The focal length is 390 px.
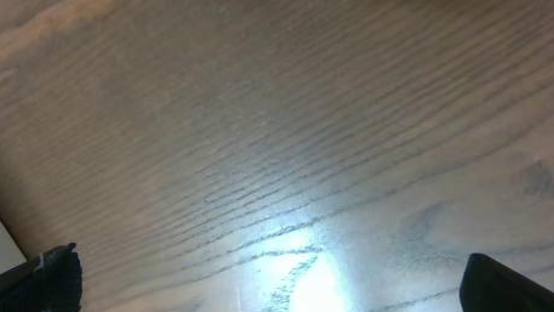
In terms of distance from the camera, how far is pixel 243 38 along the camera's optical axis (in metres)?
0.21

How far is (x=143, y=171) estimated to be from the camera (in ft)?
0.78

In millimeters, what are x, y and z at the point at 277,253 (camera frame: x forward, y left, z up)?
(246, 0, -60)

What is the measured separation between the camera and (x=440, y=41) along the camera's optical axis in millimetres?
205

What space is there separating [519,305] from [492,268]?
0.41 inches

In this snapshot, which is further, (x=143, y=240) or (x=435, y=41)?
(x=143, y=240)

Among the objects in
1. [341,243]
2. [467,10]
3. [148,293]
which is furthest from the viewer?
[148,293]

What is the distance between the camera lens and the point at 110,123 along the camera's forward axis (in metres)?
0.23

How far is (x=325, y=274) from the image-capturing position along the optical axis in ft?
0.81

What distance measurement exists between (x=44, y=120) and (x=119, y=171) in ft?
0.18

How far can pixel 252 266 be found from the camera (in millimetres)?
249

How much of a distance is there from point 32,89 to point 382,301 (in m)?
0.25

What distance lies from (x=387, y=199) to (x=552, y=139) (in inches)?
3.64

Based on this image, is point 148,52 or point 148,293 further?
point 148,293

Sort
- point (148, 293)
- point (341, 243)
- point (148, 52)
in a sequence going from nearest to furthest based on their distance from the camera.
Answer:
point (148, 52) < point (341, 243) < point (148, 293)

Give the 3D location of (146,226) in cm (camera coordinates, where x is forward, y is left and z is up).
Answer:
(24.9, 8.3, -4.4)

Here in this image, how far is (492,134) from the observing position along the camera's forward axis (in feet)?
0.70

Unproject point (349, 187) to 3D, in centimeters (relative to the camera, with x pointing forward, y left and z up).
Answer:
(23.0, -4.2, -1.8)

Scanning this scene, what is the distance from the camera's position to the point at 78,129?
9.28 inches

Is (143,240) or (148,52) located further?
(143,240)

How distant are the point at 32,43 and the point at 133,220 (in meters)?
0.12

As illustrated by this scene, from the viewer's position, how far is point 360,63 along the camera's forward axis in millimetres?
211

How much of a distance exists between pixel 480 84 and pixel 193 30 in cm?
15.8
